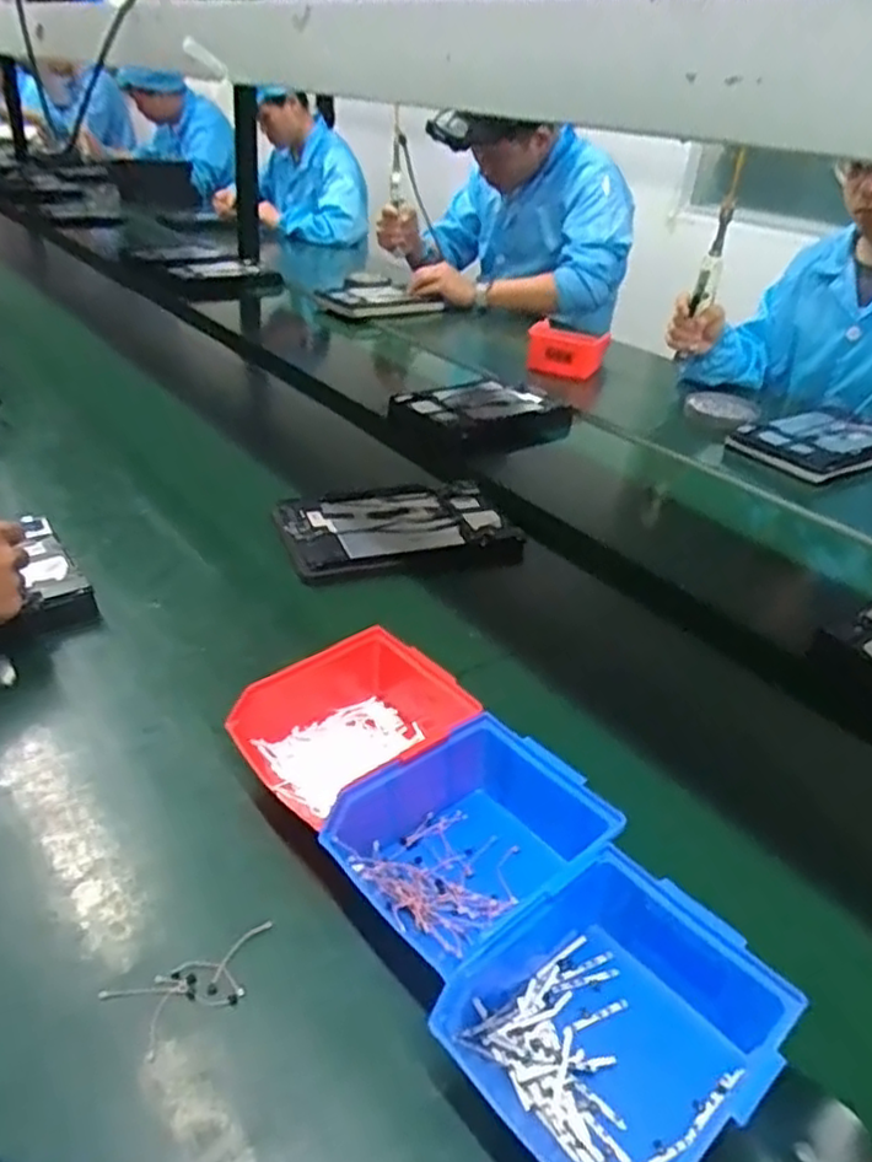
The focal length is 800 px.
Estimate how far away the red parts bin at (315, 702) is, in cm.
57.0
